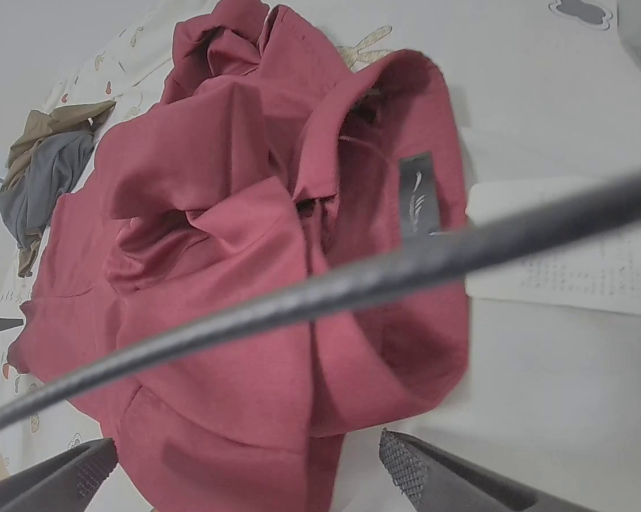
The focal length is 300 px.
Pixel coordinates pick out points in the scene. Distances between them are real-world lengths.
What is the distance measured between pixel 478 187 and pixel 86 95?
3.839ft

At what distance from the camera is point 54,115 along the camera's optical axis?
50.1 centimetres

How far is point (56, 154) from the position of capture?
46.4 centimetres

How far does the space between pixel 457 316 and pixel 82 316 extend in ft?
0.99

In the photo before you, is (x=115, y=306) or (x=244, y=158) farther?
(x=115, y=306)

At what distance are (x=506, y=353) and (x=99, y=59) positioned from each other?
4.127ft

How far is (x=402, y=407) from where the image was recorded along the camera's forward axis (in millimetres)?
84

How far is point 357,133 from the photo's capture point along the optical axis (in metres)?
0.15

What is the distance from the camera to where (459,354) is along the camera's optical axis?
10.2cm

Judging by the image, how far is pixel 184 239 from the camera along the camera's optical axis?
6.98 inches

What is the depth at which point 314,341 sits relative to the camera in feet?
0.30

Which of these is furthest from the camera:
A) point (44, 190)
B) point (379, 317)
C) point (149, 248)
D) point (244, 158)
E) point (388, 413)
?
point (44, 190)

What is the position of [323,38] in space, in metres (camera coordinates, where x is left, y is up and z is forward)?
(-0.010, 0.167, 0.207)

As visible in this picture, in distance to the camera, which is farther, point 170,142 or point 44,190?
point 44,190

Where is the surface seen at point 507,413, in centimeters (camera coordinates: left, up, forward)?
(-6.8, -5.1, 9.0)

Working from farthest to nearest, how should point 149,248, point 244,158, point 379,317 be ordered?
point 149,248 → point 244,158 → point 379,317

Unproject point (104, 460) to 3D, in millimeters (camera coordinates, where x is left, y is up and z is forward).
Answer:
(68, -66, 65)

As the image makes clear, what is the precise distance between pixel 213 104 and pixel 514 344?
0.16 metres

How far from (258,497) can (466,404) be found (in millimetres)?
81

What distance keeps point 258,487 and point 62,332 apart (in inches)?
11.57

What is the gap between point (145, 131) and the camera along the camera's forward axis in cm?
13.3

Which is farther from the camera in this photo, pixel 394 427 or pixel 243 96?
pixel 243 96

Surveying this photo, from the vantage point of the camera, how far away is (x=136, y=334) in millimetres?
124
